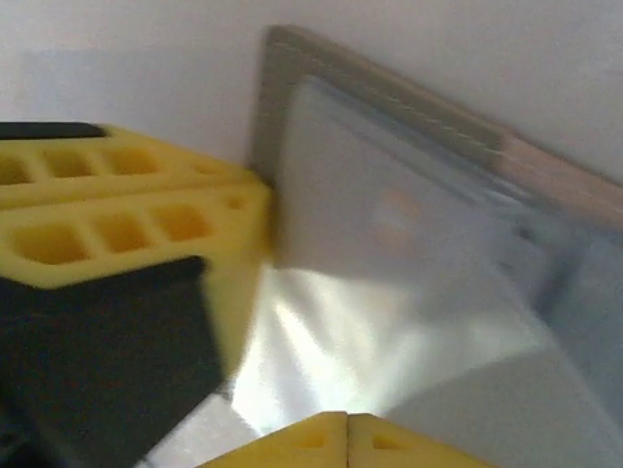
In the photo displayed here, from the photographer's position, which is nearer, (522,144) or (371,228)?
(522,144)

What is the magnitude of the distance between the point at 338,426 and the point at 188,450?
148 mm

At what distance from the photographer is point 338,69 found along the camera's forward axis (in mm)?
108

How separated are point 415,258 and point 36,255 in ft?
0.219

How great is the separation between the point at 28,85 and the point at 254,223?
157 millimetres

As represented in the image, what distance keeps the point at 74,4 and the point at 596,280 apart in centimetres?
17.1

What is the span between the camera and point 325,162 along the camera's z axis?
11.6 centimetres

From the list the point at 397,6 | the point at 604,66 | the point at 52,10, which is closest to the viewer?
the point at 604,66

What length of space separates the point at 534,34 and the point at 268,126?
64 mm

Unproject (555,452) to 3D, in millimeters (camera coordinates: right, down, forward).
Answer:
(44, 39, 94)

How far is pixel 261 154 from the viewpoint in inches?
5.15

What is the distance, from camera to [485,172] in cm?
9.0

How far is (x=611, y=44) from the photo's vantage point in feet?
0.240

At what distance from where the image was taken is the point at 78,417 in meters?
0.089

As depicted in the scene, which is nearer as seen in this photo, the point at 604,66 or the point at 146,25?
the point at 604,66

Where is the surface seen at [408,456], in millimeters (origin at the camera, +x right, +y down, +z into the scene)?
(13, 31, 73)

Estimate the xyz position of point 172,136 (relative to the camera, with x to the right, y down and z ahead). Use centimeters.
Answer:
(-3.9, -2.8, 15.6)

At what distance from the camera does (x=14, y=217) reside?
0.288ft

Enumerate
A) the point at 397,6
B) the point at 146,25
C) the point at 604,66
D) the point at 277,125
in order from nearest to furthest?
the point at 604,66 → the point at 397,6 → the point at 277,125 → the point at 146,25

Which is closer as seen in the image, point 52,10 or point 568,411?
point 568,411

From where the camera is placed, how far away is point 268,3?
0.116 metres

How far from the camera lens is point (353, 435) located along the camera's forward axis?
0.260 ft
